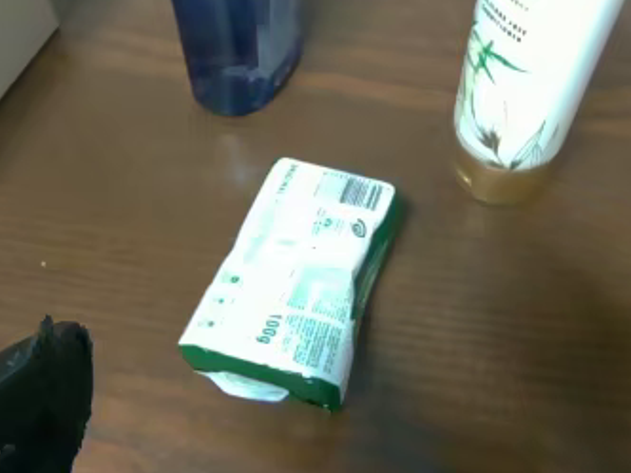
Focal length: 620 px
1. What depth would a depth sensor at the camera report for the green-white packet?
Approximately 0.197 m
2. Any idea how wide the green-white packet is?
Approximately 0.051 m
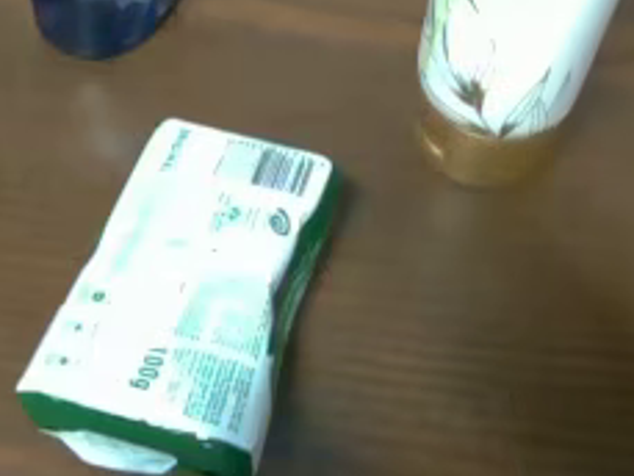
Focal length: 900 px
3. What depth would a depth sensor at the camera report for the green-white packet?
Approximately 0.197 m
